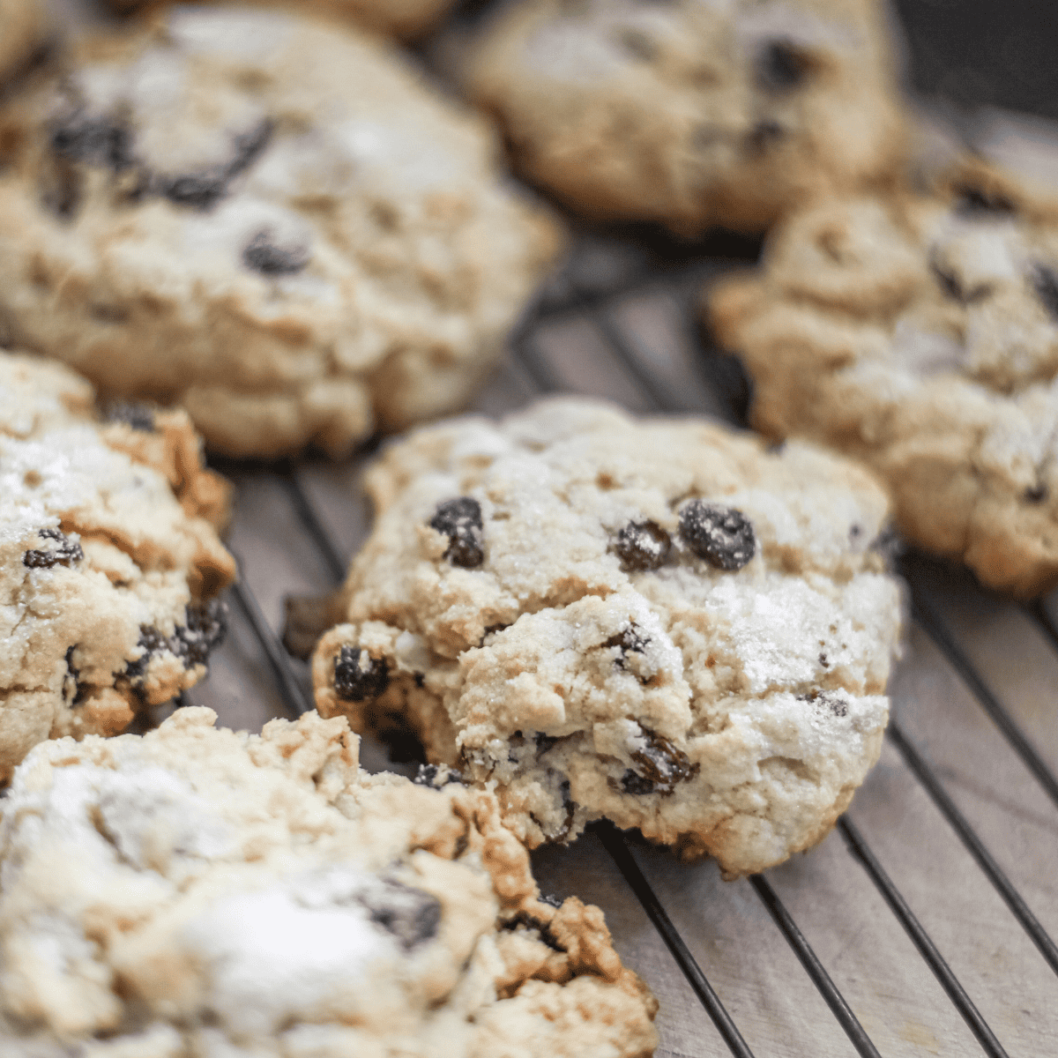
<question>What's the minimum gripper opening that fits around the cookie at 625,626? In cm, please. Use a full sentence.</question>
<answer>The cookie at 625,626 has a width of 7.0 centimeters.</answer>
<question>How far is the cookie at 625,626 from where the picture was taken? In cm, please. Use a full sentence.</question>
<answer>The distance from the camera to the cookie at 625,626 is 19.5 centimeters.</answer>
